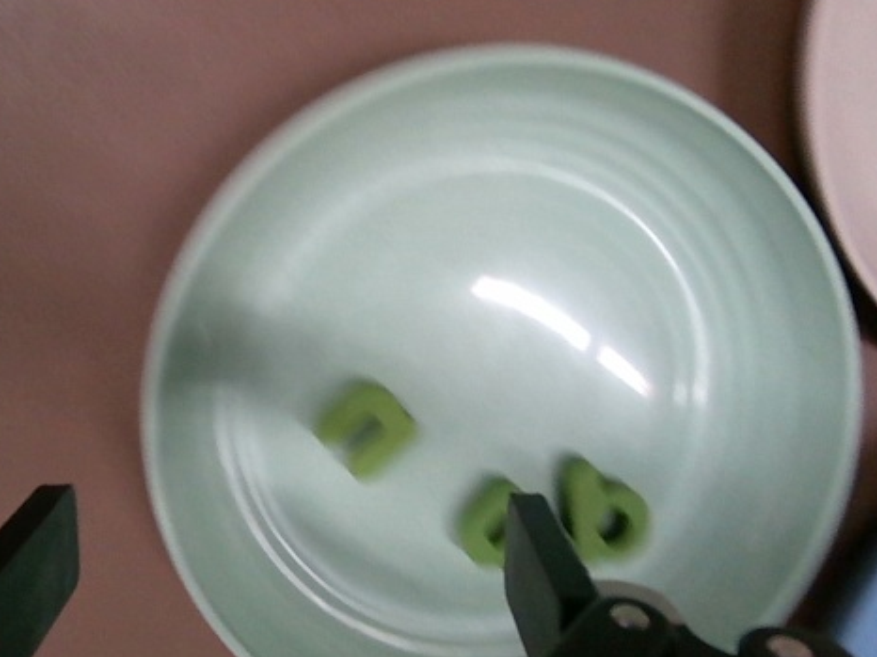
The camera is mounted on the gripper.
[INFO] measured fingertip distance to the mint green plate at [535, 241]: 0.108m
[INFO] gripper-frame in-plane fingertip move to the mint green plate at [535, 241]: right: 0.068m and up: 0.060m
